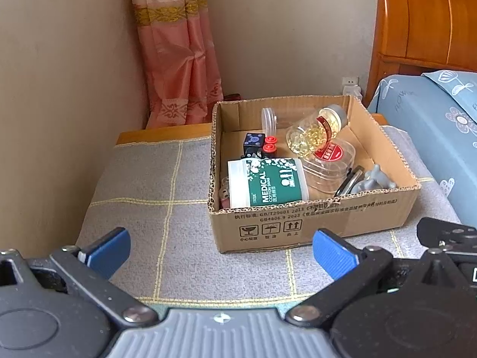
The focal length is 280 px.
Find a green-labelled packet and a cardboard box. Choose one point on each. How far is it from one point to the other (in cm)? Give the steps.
Green-labelled packet: at (257, 181), depth ≈ 29.8 cm
Cardboard box: at (289, 224), depth ≈ 29.8 cm
Difference in the image plane ≈ 5.9 cm
Depth difference = 29.8 − 29.8 = 0.0 cm
Straight-line distance = √(difference in the image plane² + depth difference²) = √(5.9² + 0.0²) = 5.9 cm
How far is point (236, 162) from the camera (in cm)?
31.6
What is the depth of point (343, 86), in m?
1.238
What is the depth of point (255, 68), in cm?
119.7
